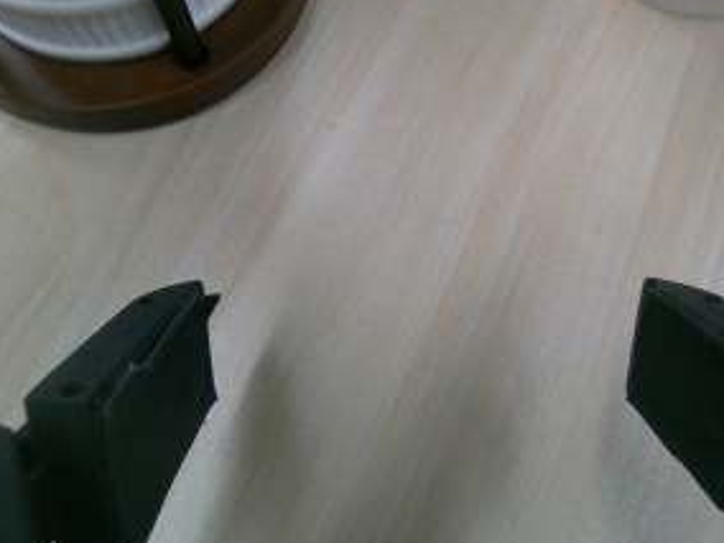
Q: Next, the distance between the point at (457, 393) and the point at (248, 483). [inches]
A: 2.0 inches
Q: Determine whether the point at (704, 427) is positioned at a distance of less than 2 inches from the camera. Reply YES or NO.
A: NO
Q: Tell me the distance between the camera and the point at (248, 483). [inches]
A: 4.7 inches
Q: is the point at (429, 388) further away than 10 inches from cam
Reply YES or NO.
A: NO
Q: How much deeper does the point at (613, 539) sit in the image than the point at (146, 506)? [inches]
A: 1.8 inches
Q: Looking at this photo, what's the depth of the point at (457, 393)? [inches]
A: 5.0 inches
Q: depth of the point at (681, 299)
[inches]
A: 3.3 inches
